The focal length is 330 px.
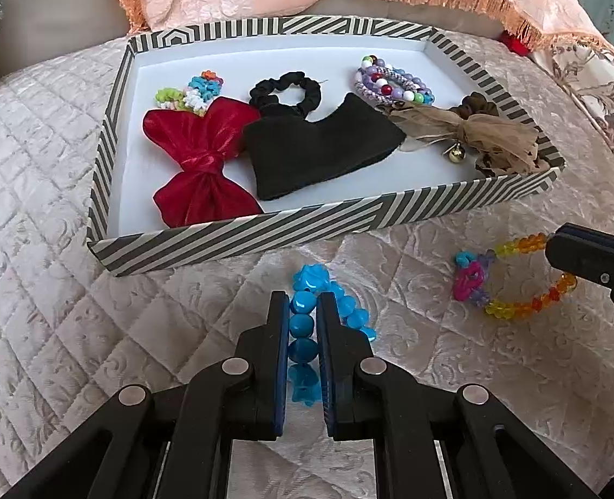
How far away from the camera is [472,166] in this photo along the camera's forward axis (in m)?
0.233

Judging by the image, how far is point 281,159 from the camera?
178mm

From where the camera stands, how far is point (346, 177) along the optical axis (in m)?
0.210

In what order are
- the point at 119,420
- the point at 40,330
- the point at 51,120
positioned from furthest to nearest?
the point at 51,120 → the point at 40,330 → the point at 119,420

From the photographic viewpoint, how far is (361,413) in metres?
0.071

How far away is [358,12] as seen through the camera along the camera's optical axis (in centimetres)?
37.2

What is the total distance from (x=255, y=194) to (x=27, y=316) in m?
0.159

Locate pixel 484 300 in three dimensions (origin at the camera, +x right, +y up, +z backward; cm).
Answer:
(10.2, -3.1, -17.2)

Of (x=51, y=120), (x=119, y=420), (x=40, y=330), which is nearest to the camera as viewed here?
(x=119, y=420)

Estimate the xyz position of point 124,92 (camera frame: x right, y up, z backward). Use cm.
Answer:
(-14.2, 11.9, -21.0)

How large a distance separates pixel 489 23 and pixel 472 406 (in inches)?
25.35

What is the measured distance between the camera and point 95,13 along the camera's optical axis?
0.963 feet

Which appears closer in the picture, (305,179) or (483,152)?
(305,179)

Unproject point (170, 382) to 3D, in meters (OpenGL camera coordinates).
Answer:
(-0.062, -0.063, -0.137)

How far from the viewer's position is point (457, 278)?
0.179 metres

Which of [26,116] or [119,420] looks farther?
[26,116]

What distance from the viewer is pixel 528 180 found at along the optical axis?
0.197 meters

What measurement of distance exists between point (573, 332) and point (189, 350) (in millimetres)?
234

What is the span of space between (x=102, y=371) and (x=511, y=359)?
21.5 centimetres

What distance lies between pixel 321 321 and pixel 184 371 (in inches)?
3.12

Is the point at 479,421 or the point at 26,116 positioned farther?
the point at 26,116

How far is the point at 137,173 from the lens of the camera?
19.5 cm

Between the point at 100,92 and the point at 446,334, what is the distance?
0.336 m
